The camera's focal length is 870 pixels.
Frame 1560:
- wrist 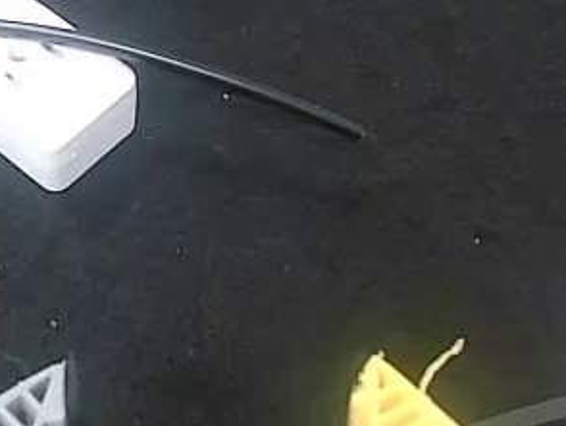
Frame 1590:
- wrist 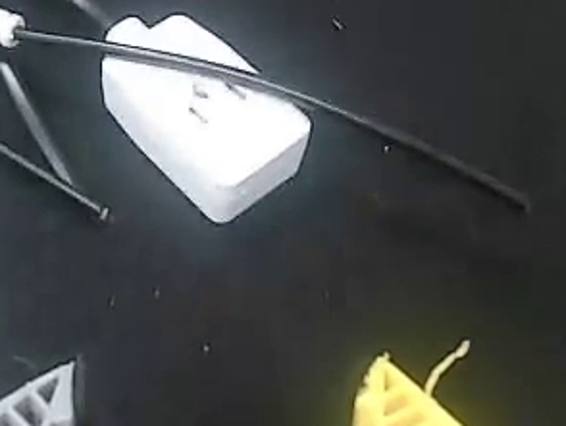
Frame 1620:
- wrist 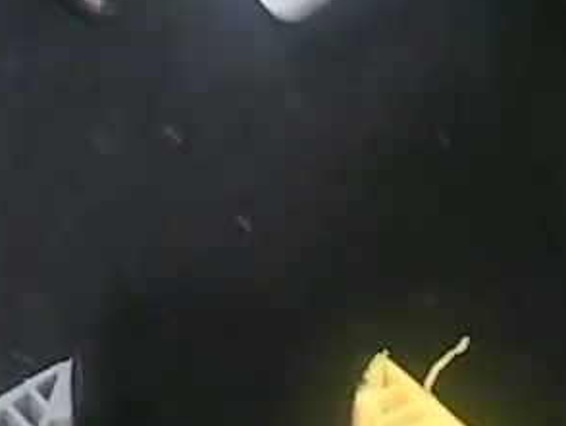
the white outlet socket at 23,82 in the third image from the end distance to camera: 7.4 in
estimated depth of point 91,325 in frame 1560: 7.2 in
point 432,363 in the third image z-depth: 5.4 in
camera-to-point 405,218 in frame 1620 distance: 5.4 in
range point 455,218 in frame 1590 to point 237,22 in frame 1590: 3.1 in
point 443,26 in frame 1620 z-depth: 5.5 in
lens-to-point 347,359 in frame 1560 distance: 7.7 in
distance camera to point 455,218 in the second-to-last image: 9.1 in
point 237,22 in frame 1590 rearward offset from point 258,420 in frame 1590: 2.2 in
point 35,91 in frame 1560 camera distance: 7.4 in
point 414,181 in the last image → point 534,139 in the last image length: 0.8 in
